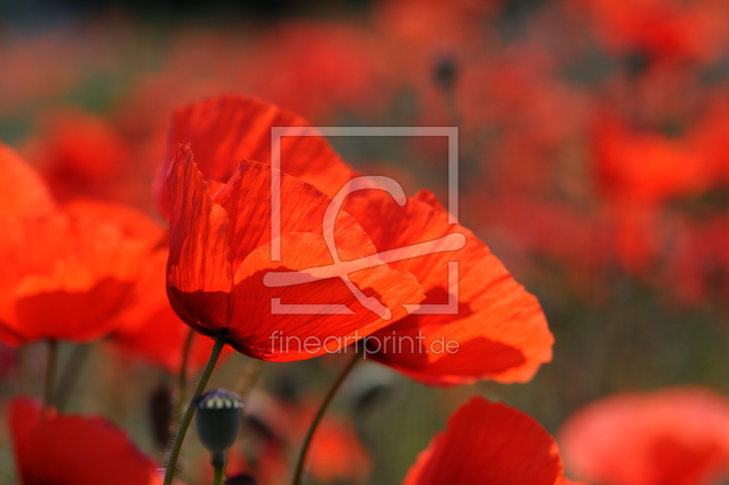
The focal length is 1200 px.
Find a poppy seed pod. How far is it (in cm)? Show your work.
Location: (218, 419)
Opposite edges: (214, 454), (220, 389)
Apparent size = sqrt((220 - 214)^2 + (454 - 389)^2) = 65 px
Physical size: about 1.3 cm
Depth = focal length * physical size / apparent size = 1200 * 1.3 / 65 = 24.0 cm
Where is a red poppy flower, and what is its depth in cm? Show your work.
Location: (391, 228)
Opposite edges: (202, 102), (539, 365)
Apparent size = sqrt((539 - 202)^2 + (365 - 102)^2) = 427 px
Physical size: about 9.4 cm
Depth = focal length * physical size / apparent size = 1200 * 9.4 / 427 = 26.4 cm
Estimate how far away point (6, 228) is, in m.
0.28
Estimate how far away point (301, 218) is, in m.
0.24
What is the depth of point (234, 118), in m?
0.29
